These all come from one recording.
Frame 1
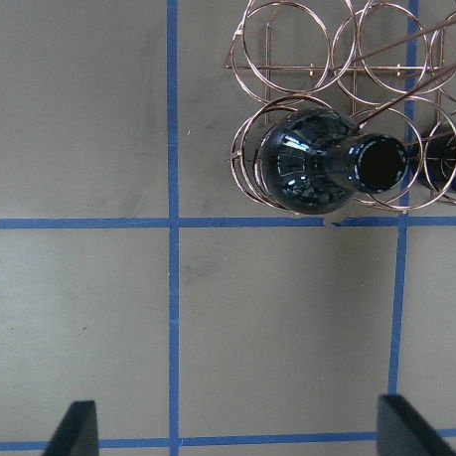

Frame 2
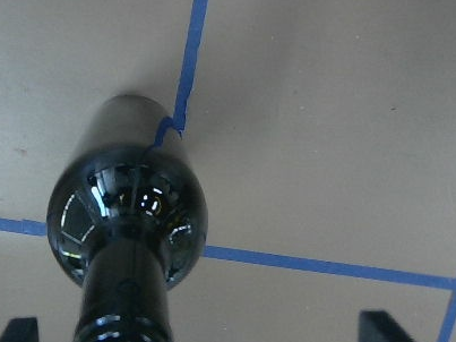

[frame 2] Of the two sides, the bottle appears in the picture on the left.
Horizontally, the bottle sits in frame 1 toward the right.
